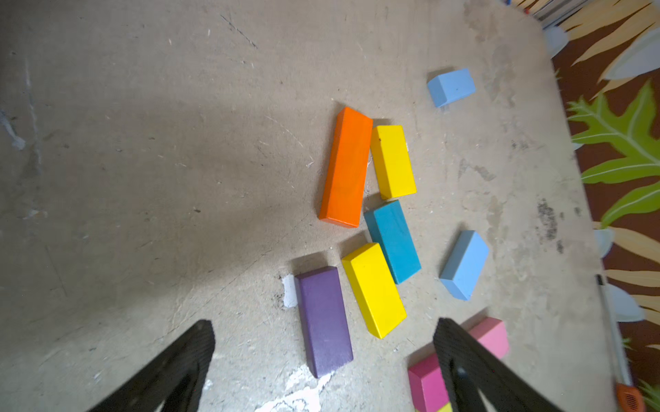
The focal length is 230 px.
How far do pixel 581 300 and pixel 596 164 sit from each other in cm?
27.1

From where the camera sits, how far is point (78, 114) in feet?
0.415

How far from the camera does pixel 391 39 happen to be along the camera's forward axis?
0.246 metres

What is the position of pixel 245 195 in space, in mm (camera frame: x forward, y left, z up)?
(158, 56, 5)

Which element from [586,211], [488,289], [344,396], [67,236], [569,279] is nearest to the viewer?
[67,236]

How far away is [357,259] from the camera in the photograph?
0.172 m

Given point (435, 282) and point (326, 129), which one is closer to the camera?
point (326, 129)

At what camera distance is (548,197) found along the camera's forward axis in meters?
0.346

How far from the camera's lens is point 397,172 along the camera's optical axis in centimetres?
20.2

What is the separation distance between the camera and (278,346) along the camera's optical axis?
15.4 cm

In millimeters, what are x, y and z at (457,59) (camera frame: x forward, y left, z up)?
(294, -165, 171)

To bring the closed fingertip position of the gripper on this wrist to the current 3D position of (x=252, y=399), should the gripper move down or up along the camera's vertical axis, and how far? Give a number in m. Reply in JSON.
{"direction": "down", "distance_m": 0.064}

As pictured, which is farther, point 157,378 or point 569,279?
point 569,279

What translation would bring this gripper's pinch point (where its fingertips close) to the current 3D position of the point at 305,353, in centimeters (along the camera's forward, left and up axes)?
(6.6, 1.6, -4.8)

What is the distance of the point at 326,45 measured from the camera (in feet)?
0.680

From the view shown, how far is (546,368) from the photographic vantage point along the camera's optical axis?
283 mm

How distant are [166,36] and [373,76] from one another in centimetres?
16.9

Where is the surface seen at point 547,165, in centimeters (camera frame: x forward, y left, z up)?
(36.0, -34.4, 5.5)

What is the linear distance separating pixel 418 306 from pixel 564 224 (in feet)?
1.058

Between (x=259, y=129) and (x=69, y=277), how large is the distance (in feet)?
0.421

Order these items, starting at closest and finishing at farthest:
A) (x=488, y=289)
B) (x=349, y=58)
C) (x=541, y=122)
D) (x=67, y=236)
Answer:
(x=67, y=236) < (x=349, y=58) < (x=488, y=289) < (x=541, y=122)

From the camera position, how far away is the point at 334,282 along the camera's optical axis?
161 millimetres

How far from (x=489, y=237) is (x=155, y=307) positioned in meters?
0.318

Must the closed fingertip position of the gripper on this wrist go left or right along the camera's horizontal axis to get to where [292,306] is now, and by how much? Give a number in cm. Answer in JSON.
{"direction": "left", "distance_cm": 2.5}

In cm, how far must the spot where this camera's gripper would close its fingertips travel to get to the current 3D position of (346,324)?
7.2

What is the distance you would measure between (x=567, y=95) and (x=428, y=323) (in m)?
0.566
